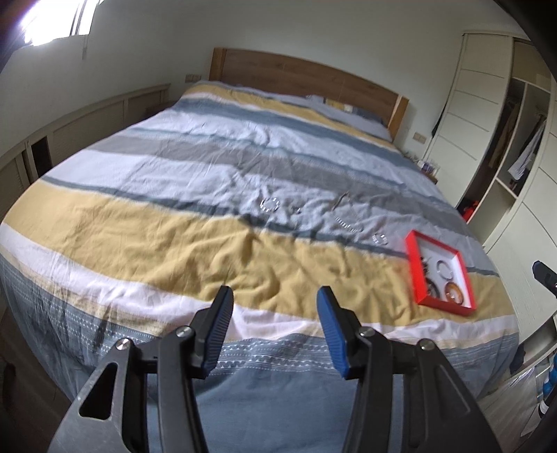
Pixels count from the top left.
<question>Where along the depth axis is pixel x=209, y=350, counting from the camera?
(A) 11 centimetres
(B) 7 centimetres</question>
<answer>B</answer>
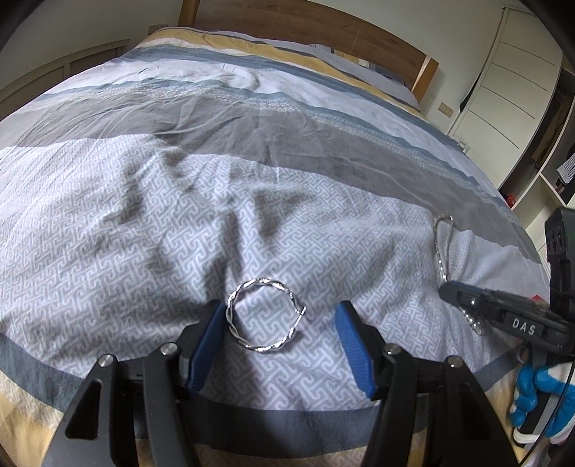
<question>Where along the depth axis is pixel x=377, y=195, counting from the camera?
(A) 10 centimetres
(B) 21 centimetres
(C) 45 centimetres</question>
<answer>B</answer>
